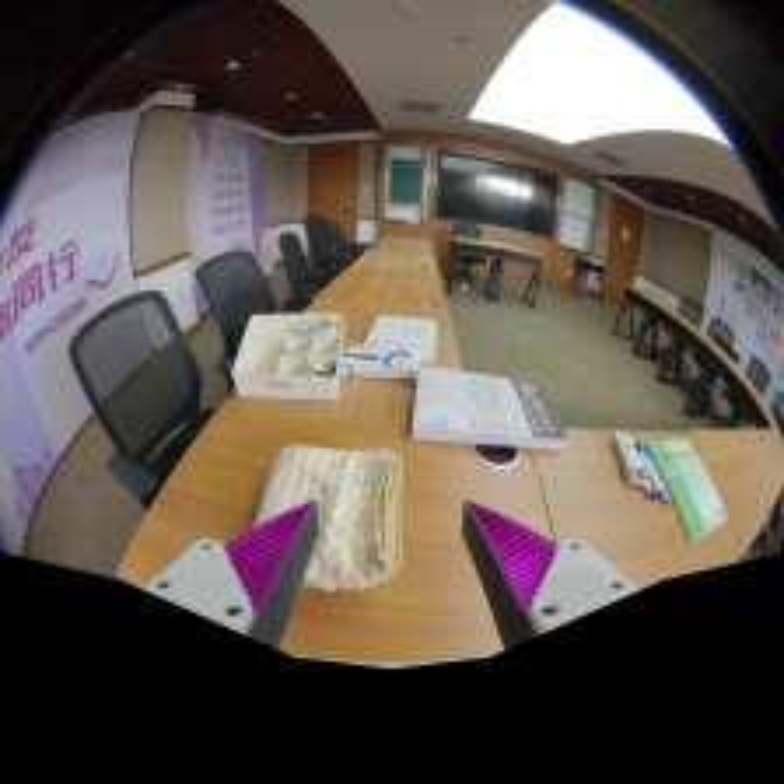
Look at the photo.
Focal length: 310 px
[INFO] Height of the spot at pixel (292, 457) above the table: 2.5 inches
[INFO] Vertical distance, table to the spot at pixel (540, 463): 0.0 inches
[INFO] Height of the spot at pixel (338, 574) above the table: 2.8 inches
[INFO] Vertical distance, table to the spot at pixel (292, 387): 1.1 inches
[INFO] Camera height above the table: 13.9 inches
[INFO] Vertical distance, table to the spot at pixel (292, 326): 3.8 inches
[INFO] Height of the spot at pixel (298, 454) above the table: 2.6 inches
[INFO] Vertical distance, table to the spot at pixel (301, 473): 2.5 inches
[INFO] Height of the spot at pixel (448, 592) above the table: 0.0 inches
